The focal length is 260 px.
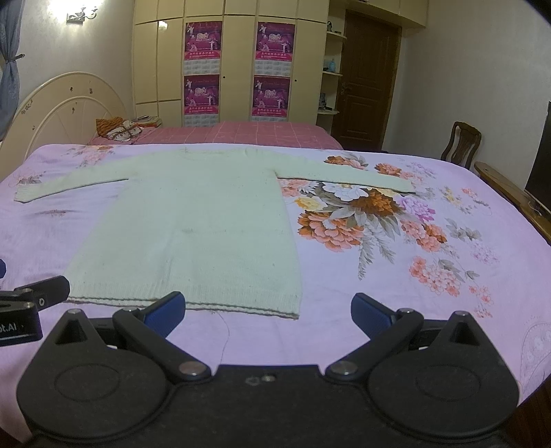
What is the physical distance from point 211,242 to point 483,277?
0.45 metres

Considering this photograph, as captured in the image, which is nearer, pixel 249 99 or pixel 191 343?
pixel 191 343

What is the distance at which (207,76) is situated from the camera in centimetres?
229.9

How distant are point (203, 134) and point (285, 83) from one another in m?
1.25

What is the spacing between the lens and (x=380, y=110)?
10.307 ft

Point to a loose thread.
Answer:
(228, 333)

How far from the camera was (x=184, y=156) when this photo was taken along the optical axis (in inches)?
22.91

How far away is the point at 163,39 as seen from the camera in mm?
1934

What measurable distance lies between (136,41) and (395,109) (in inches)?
137.38

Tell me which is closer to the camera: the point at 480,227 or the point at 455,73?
the point at 480,227

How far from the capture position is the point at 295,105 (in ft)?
8.63

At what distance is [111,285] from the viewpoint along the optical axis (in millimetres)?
256

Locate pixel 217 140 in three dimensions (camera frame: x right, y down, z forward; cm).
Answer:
(-37.2, -66.3, 164.1)

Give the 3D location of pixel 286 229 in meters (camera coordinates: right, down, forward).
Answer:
(0.021, -0.011, 0.379)

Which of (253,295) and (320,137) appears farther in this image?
(320,137)

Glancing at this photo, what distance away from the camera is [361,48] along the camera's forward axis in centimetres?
255.8

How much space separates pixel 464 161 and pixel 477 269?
7.875 ft

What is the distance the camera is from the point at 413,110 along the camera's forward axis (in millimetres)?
2698
